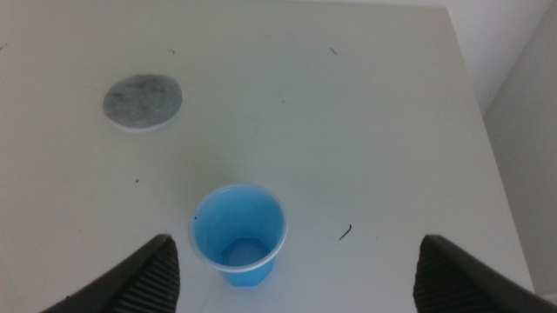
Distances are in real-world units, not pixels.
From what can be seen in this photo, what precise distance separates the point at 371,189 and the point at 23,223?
33.3 cm

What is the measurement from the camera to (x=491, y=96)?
719 millimetres

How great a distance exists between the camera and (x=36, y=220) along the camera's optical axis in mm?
373

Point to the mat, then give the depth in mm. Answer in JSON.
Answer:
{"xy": [143, 103], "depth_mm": 454}

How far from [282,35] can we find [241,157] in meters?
0.211

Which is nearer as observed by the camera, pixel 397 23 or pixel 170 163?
pixel 170 163

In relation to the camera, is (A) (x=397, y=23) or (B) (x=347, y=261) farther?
(A) (x=397, y=23)

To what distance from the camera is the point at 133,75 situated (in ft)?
1.605

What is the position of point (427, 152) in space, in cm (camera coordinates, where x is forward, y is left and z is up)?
(41.3, -16.2, 0.6)

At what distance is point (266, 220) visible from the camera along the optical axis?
313mm

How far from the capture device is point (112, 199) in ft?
1.261

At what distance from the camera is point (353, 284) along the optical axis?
0.332m

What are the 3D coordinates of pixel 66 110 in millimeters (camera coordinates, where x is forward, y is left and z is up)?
(454, 237, 55)

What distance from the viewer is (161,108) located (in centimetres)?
44.9

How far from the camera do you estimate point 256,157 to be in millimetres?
412

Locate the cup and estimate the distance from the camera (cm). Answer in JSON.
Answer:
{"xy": [238, 232], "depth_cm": 34.5}

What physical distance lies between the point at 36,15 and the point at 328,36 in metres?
0.420

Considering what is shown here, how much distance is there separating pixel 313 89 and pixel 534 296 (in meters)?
0.406

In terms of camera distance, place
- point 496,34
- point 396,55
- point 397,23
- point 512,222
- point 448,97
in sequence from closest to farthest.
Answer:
point 512,222 < point 448,97 < point 396,55 < point 397,23 < point 496,34
